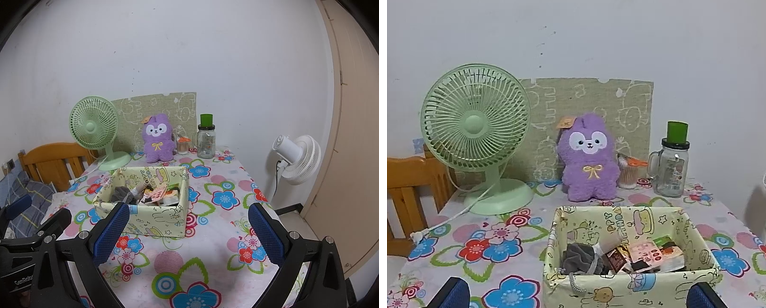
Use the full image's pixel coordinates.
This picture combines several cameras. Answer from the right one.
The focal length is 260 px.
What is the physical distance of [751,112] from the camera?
73.1 cm

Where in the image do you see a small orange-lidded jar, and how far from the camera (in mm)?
(629, 175), 671 mm

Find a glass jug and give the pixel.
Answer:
(672,167)

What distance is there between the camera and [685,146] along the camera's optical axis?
0.597 meters

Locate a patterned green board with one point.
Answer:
(616, 107)

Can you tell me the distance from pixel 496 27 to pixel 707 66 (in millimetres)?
592

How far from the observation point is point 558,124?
66.8cm

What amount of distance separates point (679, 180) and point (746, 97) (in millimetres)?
409

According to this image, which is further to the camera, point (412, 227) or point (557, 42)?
point (412, 227)

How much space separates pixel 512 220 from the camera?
1.721 ft

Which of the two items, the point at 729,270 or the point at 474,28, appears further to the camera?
the point at 474,28

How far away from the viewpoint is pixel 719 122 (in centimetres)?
73.3

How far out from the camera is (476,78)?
1.455 feet

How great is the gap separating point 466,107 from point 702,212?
54.7cm

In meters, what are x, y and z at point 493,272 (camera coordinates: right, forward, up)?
(-0.134, 0.370, -0.182)

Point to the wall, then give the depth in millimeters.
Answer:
[573,0], 610 millimeters

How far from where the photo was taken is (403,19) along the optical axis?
56.1cm

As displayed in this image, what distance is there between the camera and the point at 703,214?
1.776ft

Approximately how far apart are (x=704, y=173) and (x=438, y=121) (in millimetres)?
756

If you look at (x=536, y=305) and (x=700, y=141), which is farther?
(x=700, y=141)

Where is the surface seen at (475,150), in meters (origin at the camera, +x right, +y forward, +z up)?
(-0.189, 0.470, 0.011)
